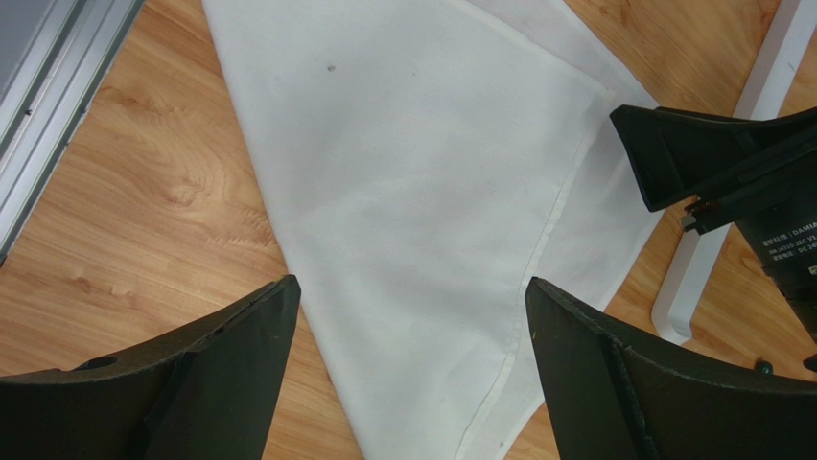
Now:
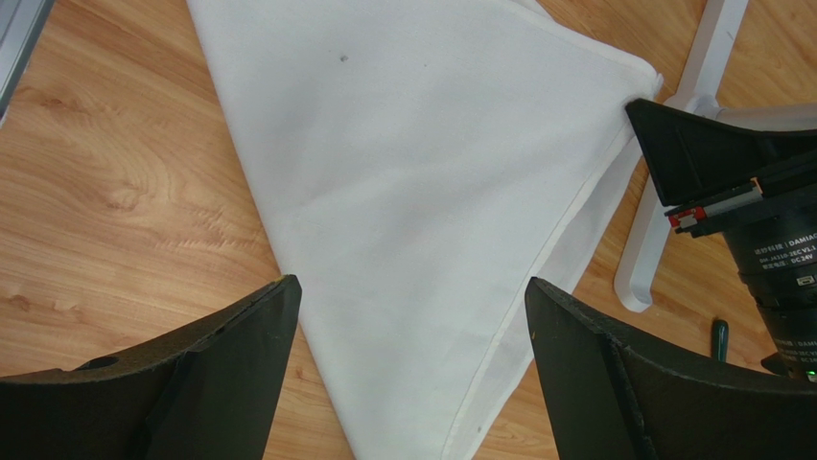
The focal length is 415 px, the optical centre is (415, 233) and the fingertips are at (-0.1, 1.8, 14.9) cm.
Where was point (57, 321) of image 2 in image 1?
[112, 305]
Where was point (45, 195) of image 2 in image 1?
[113, 186]
